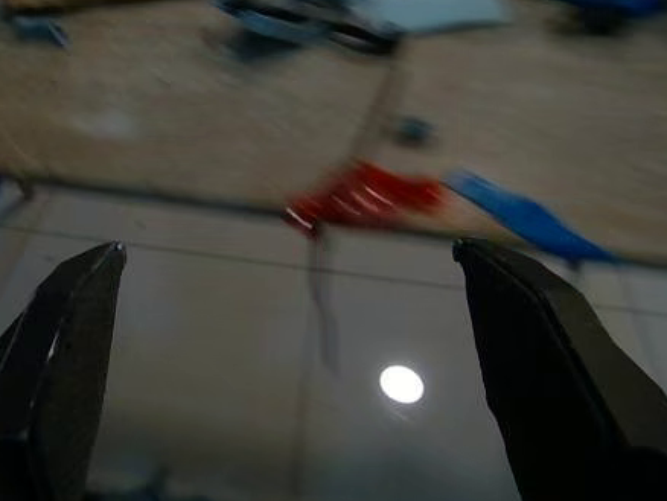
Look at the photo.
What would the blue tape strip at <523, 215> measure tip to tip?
5.9 centimetres
